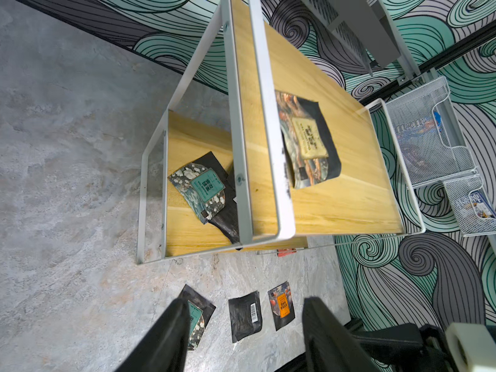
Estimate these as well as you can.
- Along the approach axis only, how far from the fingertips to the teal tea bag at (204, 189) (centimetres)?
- 20.7 cm
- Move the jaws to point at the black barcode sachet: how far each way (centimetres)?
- Left: 0.2 cm, down: 36.5 cm
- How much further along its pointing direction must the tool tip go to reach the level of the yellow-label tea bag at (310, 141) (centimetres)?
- 12.2 cm
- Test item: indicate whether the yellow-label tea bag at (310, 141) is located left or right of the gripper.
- Right
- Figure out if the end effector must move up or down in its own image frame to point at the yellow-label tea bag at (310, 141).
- Up
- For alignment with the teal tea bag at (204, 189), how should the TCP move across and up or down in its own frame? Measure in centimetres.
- Left: 6.1 cm, down: 4.9 cm
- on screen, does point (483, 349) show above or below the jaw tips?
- Below
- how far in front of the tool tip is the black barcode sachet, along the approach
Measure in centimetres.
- 24.0 cm
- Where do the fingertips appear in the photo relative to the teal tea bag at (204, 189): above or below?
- Below
